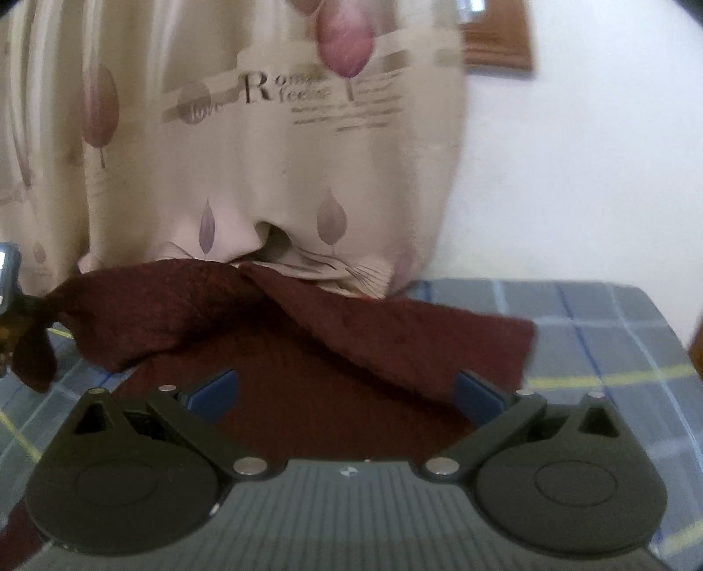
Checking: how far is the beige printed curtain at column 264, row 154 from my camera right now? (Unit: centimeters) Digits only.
36.9

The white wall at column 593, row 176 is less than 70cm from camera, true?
Yes.

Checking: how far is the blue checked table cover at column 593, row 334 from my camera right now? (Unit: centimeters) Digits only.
34.2

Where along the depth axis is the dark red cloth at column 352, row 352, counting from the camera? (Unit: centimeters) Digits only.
32.7

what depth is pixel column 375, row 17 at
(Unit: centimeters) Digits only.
30.8

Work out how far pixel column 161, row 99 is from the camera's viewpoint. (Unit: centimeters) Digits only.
41.1

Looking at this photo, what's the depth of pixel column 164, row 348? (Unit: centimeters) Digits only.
35.7

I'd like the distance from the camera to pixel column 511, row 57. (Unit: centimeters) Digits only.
29.5

